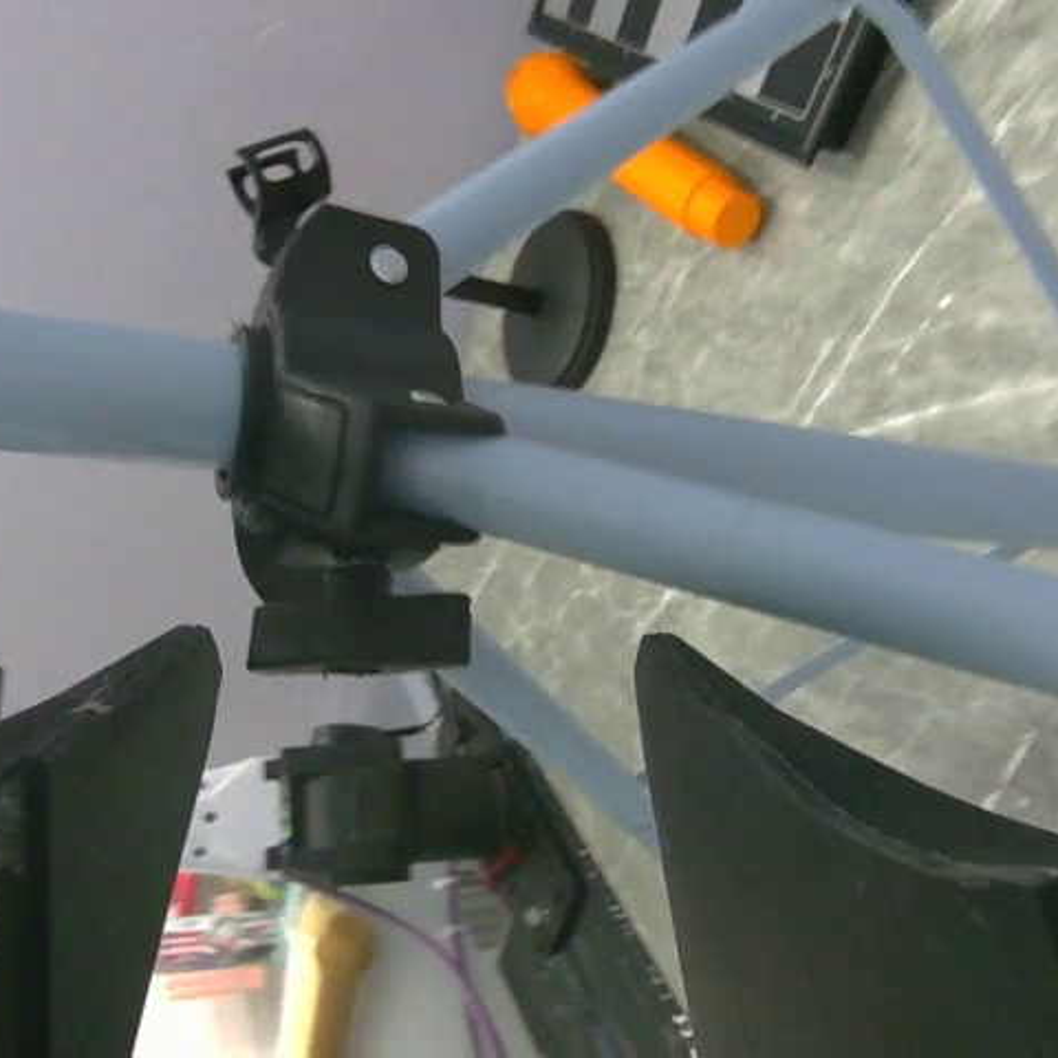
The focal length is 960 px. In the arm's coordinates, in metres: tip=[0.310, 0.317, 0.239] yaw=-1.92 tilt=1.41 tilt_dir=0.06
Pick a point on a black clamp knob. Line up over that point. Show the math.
Black clamp knob: at (360, 631)
Spot straight below the gripper: (423, 644)
Gap right in the picture ~ 0.012 m, after correcting for the viewing angle (in raw pixels, the point is left of the landing spot)
Gap up in the picture ~ -0.001 m
Picture right, in the arm's axes = (cos(yaw), sin(yaw)) = (cos(-1.92), sin(-1.92)) = (-0.342, -0.940)
Picture up, in the arm's axes = (-sin(yaw), cos(yaw)) = (0.940, -0.342)
Move = gap right * picture right + gap up * picture up = 0.012 * (-0.342, -0.940) + (-0.001) * (0.940, -0.342) = (-0.005, -0.011) m
Goal = tip + move = (0.310, 0.317) + (-0.005, -0.011) = (0.305, 0.306) m
Distance to move = sqrt((-0.005)**2 + (-0.011)**2) = 0.012 m
Already lined up (within 0.02 m)? 0.012 < 0.02, so yes
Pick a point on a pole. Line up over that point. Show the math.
Pole: at (832, 560)
Spot straight below the gripper: (423, 644)
Gap right in the picture ~ 0.059 m
Gap up in the picture ~ 0.002 m
Picture right, in the arm's axes = (cos(yaw), sin(yaw)) = (cos(-1.92), sin(-1.92)) = (-0.342, -0.940)
Picture up, in the arm's axes = (-sin(yaw), cos(yaw)) = (0.940, -0.342)
Move = gap right * picture right + gap up * picture up = 0.059 * (-0.342, -0.940) + 0.002 * (0.940, -0.342) = (-0.018, -0.056) m
Goal = tip + move = (0.310, 0.317) + (-0.018, -0.056) = (0.292, 0.261) m
Distance to move = sqrt((-0.018)**2 + (-0.056)**2) = 0.059 m
Already lined up (within 0.02 m)? 0.059 >= 0.02, so no
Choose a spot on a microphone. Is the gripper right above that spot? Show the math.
Microphone: at (695, 192)
Spot straight below the gripper: (423, 644)
Gap right in the picture ~ -0.166 m, after correcting for the viewing angle (in raw pixels, the point is right of the landing spot)
Gap up in the picture ~ 0.231 m
Picture right, in the arm's axes = (cos(yaw), sin(yaw)) = (cos(-1.92), sin(-1.92)) = (-0.342, -0.940)
Picture up, in the arm's axes = (-sin(yaw), cos(yaw)) = (0.940, -0.342)
Move = gap right * picture right + gap up * picture up = -0.166 * (-0.342, -0.940) + 0.231 * (0.940, -0.342) = (0.274, 0.077) m
Goal = tip + move = (0.310, 0.317) + (0.274, 0.077) = (0.584, 0.394) m
Distance to move = sqrt(0.274**2 + 0.077**2) = 0.285 m
Lined up (within 0.02 m)? 0.285 >= 0.02, so no
